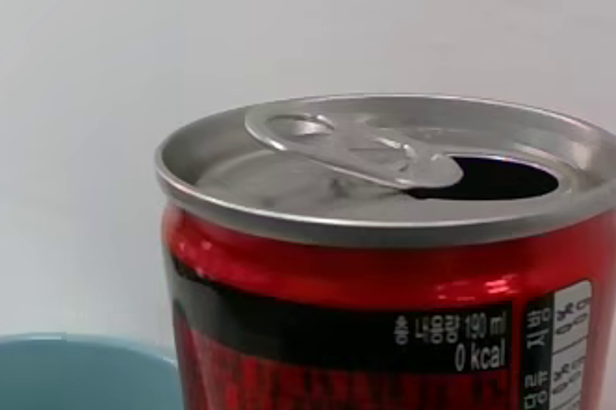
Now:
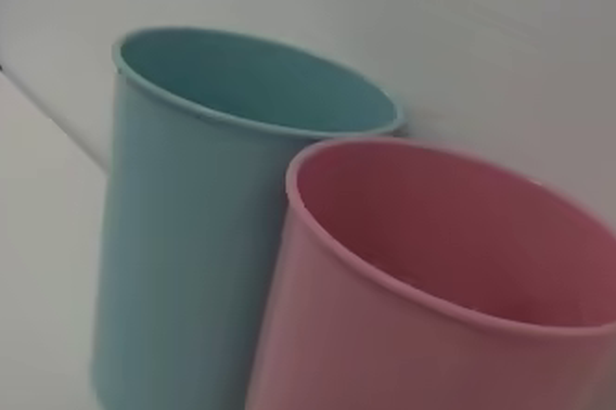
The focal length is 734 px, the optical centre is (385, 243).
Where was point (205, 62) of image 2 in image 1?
out of view
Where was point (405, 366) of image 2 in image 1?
out of view
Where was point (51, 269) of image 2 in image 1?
out of view
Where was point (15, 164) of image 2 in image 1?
out of view
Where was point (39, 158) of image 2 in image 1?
out of view
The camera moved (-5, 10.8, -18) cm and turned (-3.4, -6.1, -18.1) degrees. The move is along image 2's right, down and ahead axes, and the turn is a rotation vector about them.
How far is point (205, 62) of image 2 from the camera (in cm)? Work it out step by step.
Same point in image 1: out of view, so can't triangulate
Depth by eye: about 46.8 cm
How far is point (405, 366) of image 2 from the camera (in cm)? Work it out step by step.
Same point in image 1: out of view, so can't triangulate
Depth by eye: about 26.8 cm
